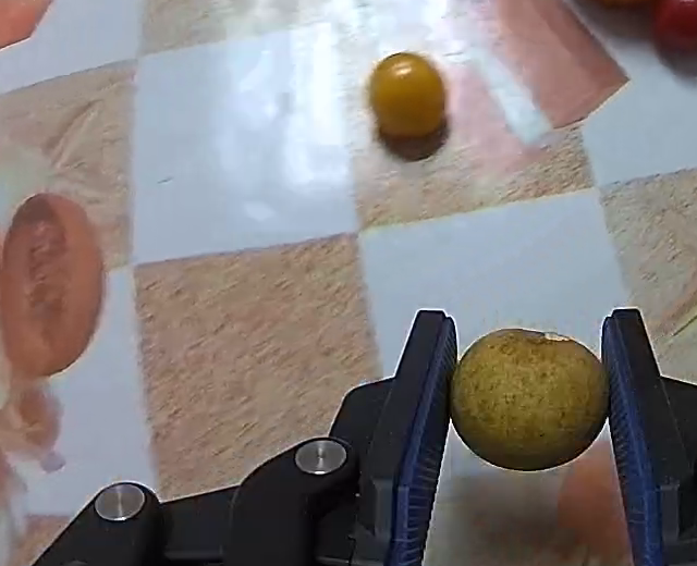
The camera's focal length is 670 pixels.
> is point x=306, y=253 further away than 220 mm from cam
Return a boolean.
false
> Tell me how far it is between point x=132, y=221 and point x=673, y=200. A rough figure will do.
around 151 mm
> In this picture, how far from the camera is point x=132, y=221? A rough figure will do.
around 186 mm
> Looking at this photo, what's the depth of point x=147, y=345? A rough figure will do.
around 176 mm
